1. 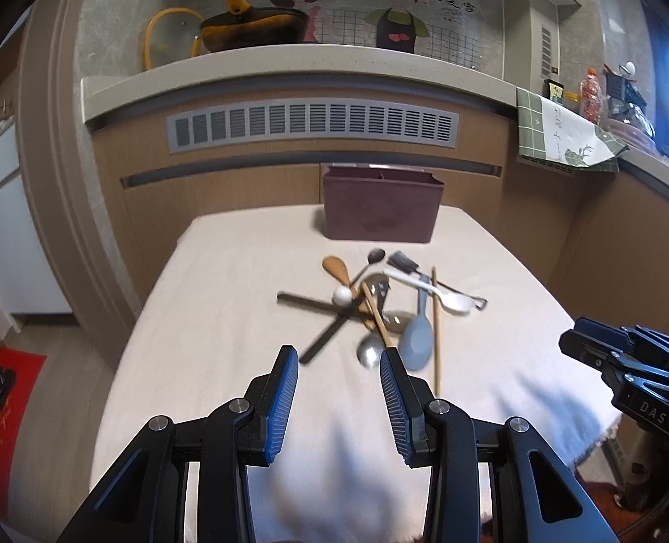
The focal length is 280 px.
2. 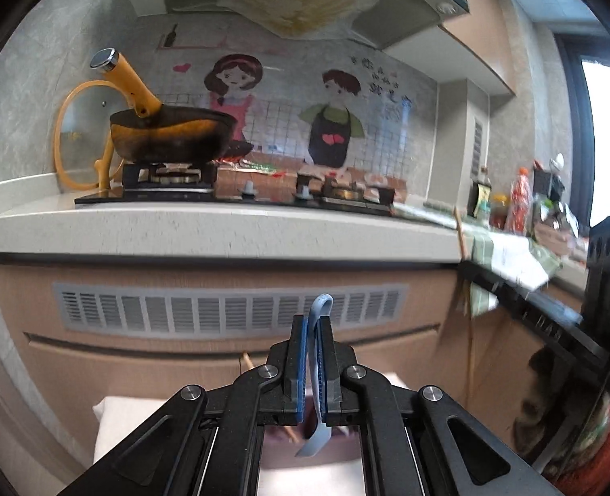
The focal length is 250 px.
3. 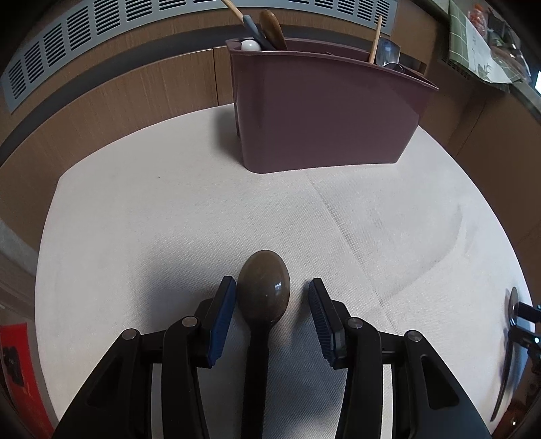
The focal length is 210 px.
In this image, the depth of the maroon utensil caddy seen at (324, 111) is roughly 13.1 cm.
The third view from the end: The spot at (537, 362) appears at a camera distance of 23.8 cm.
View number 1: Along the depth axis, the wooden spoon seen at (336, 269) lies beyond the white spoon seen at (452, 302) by 4.9 cm.
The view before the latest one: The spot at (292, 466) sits 24.7 cm from the camera.
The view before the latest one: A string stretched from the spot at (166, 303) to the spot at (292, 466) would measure 28.6 cm.
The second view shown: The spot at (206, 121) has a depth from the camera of 38.3 cm.
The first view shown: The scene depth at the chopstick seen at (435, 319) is 29.5 cm.
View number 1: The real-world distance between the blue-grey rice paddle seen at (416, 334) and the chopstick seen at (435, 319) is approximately 5.1 cm.
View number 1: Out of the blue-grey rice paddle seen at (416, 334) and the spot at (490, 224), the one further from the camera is the spot at (490, 224).
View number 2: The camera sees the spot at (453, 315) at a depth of 50.8 cm.
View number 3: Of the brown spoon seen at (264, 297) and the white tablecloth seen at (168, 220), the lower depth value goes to the brown spoon.
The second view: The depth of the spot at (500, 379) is 59.5 cm.
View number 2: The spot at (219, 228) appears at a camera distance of 26.2 cm.
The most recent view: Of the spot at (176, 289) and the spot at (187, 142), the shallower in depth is the spot at (176, 289).
